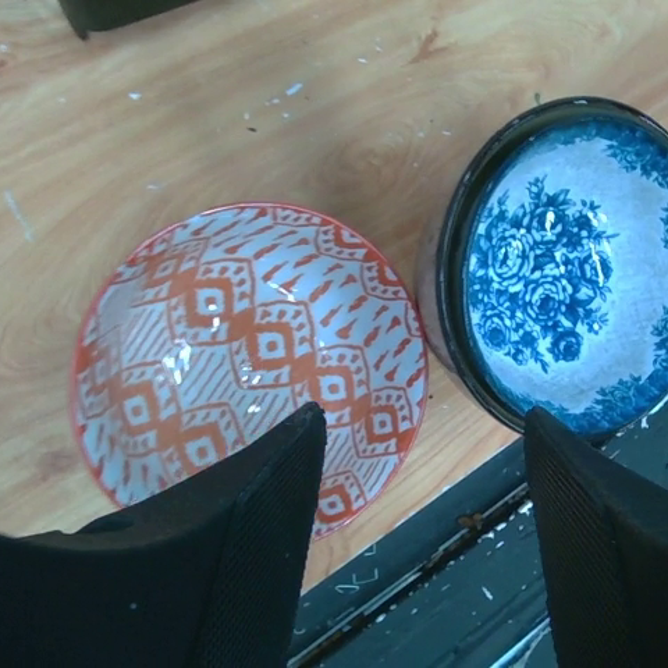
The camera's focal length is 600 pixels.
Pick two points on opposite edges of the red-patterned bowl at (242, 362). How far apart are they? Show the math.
Real size ≈ 11.7 cm
Edges: (79, 334), (428, 392)
Size in pixels = √((428 − 79)² + (392 − 334)²) = 354 px
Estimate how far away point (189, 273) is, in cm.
21.6
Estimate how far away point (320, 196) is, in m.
0.290
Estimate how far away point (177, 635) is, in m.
0.064
